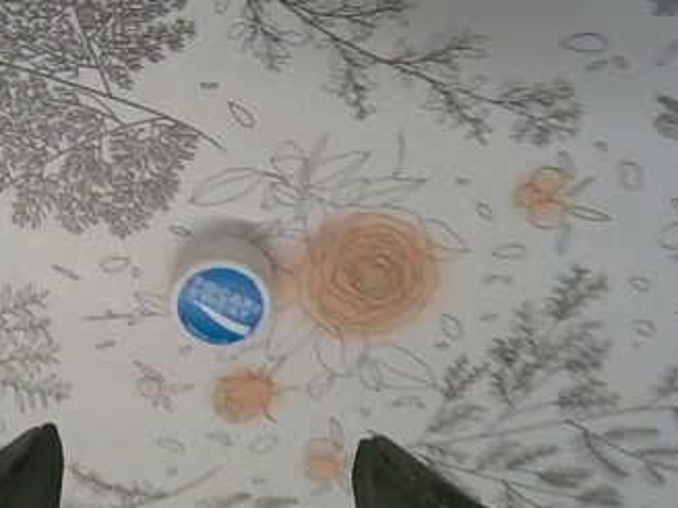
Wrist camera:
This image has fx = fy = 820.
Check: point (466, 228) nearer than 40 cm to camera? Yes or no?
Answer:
yes
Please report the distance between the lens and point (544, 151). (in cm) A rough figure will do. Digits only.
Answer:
23
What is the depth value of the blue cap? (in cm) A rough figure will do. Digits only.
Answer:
22
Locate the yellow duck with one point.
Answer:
no yellow duck visible
